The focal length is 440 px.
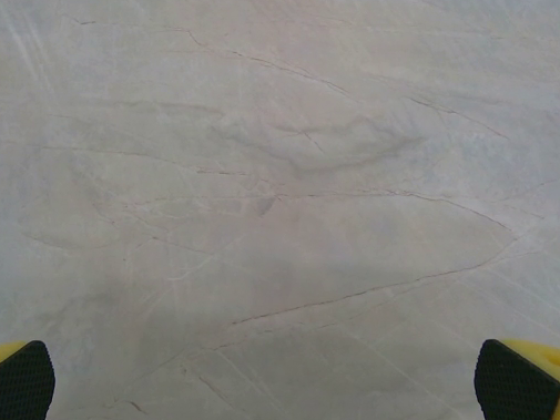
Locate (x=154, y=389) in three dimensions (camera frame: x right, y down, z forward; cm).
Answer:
(-4.1, 5.8, 14.0)

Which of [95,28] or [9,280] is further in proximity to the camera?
[95,28]

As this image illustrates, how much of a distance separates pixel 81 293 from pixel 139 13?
189 mm

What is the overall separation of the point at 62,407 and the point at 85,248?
5.8 centimetres

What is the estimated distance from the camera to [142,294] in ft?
0.520

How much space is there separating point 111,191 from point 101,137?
0.113 ft

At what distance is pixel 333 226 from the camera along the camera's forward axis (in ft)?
0.587

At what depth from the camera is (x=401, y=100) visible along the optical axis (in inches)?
8.89

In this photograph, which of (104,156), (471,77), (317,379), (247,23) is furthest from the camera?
(247,23)

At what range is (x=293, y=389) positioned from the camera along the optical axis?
0.142m

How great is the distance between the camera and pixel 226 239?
17.3 cm

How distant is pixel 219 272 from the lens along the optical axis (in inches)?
6.49

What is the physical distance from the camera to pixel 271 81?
0.231 metres

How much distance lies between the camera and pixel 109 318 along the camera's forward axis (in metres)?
0.153

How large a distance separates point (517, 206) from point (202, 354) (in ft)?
0.468

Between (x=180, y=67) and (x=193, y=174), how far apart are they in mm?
79

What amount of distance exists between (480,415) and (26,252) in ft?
0.564

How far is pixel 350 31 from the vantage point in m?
0.261

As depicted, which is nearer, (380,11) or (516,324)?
(516,324)

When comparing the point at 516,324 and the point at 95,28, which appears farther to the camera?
the point at 95,28

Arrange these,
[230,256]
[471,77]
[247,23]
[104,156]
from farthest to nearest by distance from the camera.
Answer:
[247,23] → [471,77] → [104,156] → [230,256]

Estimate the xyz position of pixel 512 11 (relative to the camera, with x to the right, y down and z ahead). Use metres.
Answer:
(0.149, -0.127, 0.280)

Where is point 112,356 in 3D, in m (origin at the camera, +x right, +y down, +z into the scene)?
(-0.057, 0.050, 0.145)
